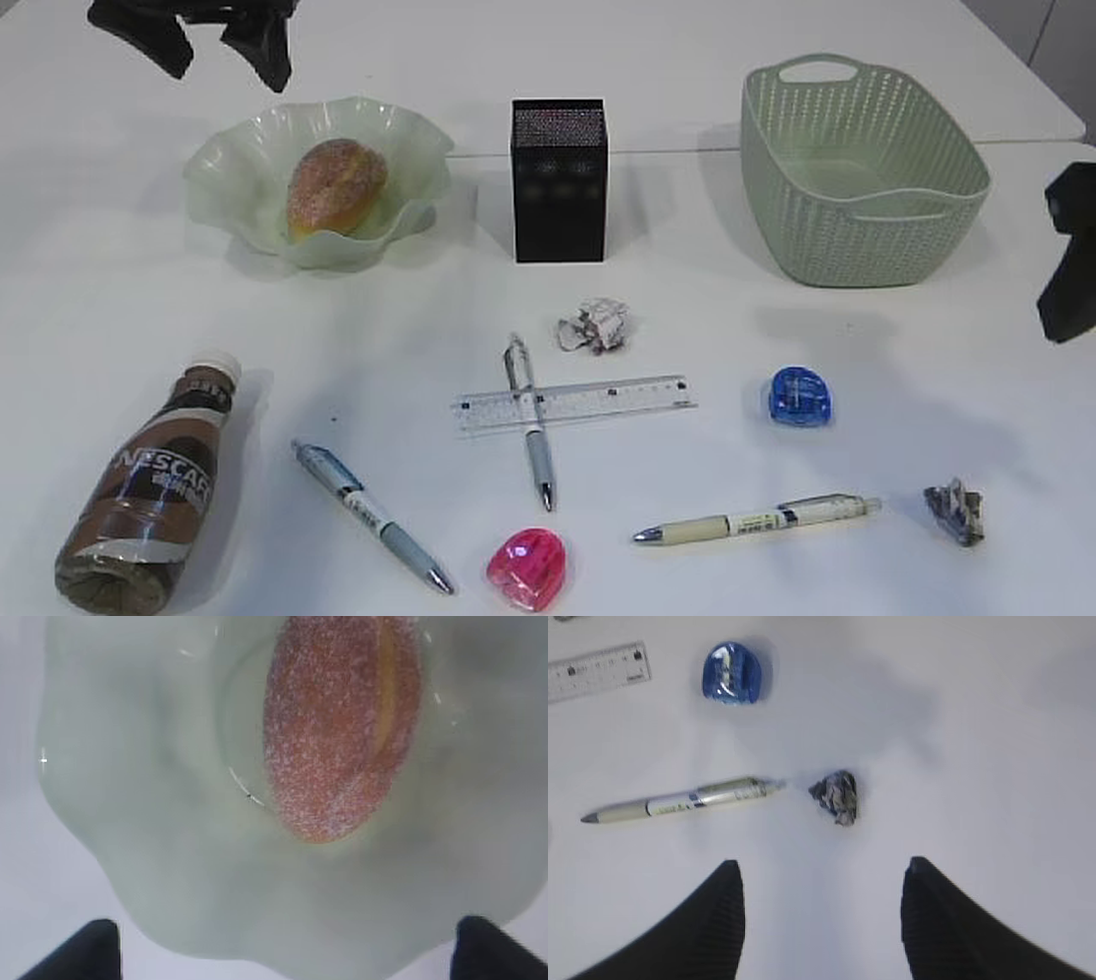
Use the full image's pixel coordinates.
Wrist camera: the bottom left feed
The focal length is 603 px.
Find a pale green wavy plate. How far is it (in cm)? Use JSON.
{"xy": [128, 810], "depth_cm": 24.8}
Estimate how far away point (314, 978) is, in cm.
23.3
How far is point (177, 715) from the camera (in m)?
0.282
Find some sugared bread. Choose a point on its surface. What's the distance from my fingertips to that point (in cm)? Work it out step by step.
Where the fingertips would meet: pixel (285, 960), depth ≈ 12.0 cm
Sugared bread: pixel (343, 699), depth ≈ 22.0 cm
Ahead = object depth - fingertip depth = 22.0 - 12.0 = 10.0 cm
Right of the fingertips ≈ 2.3 cm
Down from the fingertips ≈ -6.9 cm
Straight-line distance = √(ahead² + right² + down²) = √(10.0² + 2.3² + (-6.9)²) = 12.4 cm
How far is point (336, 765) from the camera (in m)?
0.225
